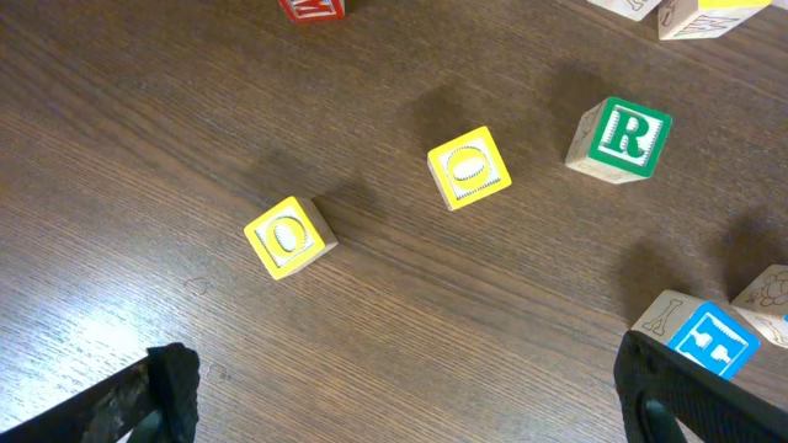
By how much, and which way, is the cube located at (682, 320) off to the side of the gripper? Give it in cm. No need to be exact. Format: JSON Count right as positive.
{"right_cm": 13}
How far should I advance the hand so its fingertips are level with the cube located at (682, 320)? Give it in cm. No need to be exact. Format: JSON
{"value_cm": 7}
